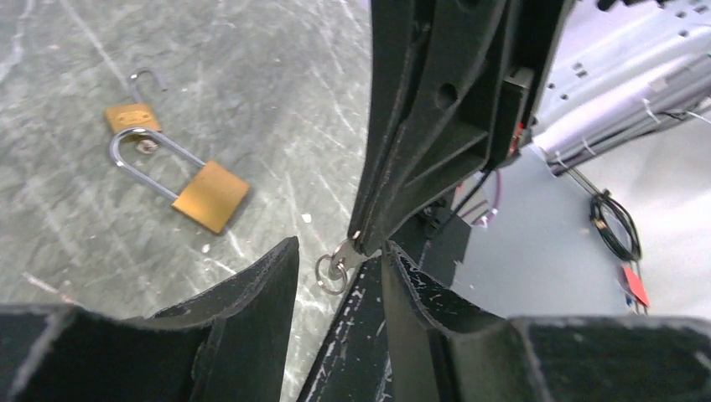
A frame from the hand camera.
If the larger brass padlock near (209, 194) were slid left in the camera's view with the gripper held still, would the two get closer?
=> no
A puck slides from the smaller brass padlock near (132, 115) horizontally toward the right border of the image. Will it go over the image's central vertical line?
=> yes
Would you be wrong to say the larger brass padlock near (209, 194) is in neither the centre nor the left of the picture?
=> yes
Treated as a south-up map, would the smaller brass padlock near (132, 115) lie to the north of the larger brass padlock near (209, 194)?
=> no
